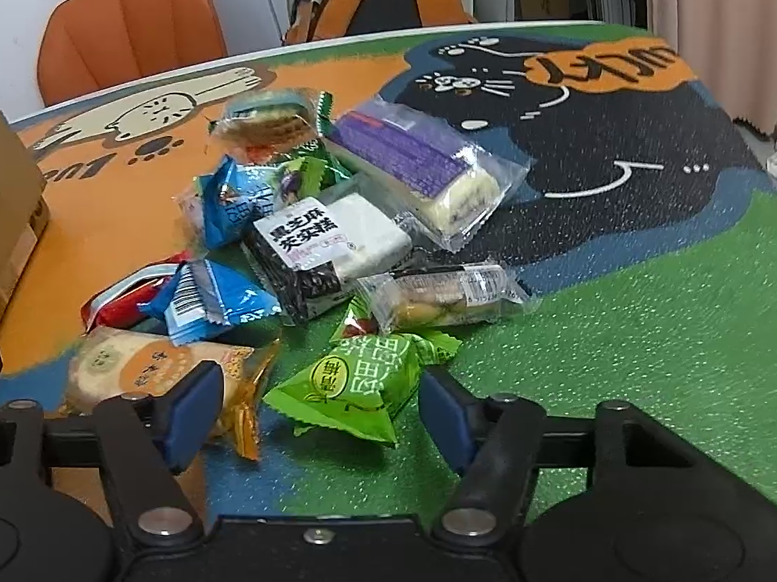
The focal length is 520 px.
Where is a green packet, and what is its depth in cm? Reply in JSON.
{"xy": [360, 381], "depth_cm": 15.9}
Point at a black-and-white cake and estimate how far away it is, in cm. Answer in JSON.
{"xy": [325, 235], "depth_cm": 21.8}
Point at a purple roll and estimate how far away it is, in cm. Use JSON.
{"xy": [415, 159], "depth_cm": 25.4}
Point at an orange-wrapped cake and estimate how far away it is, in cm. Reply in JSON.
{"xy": [158, 367], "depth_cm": 18.9}
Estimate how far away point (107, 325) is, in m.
0.241
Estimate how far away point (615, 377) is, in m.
0.159
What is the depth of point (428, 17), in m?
0.724
